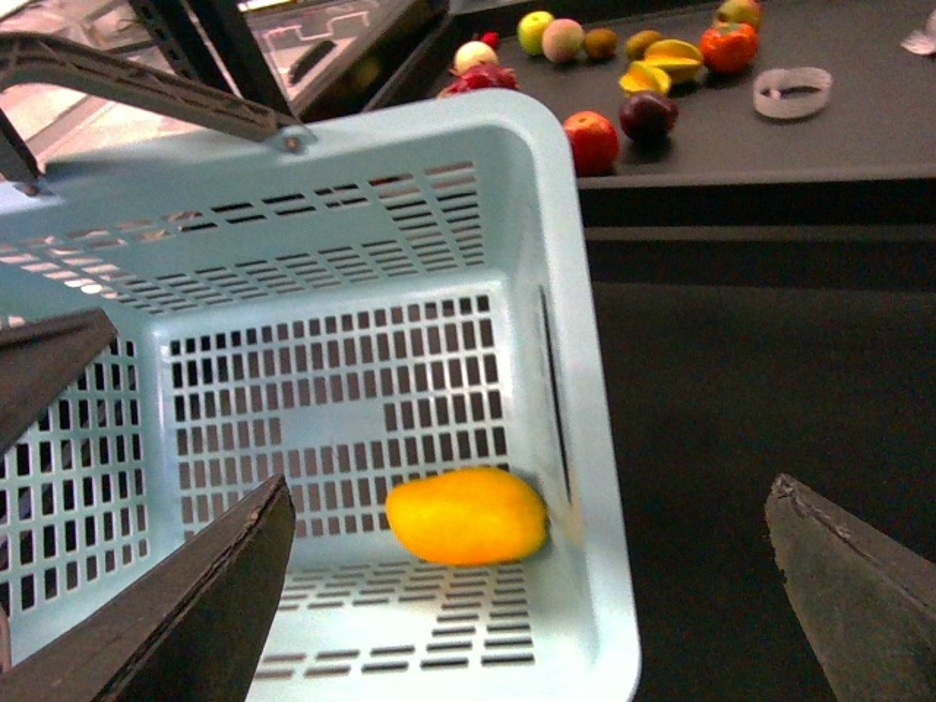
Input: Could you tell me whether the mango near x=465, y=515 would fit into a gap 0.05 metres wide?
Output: No.
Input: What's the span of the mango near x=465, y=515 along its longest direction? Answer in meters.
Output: 0.105 metres.
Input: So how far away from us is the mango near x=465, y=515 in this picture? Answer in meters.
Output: The camera is 0.374 metres from the mango near x=465, y=515.
